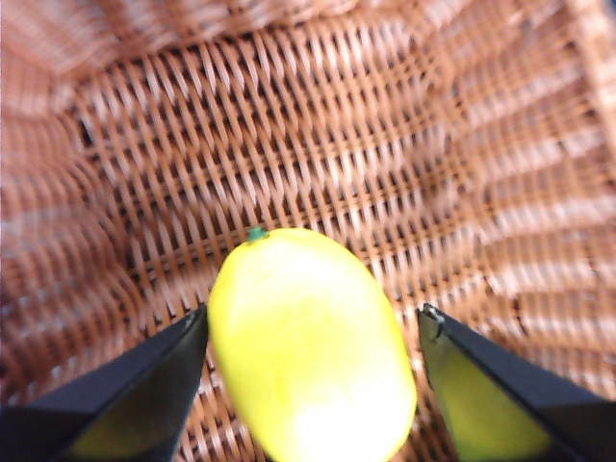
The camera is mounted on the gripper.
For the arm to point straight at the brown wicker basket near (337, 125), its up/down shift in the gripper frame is 2 inches up.
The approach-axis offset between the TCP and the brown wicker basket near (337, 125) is 3 inches.
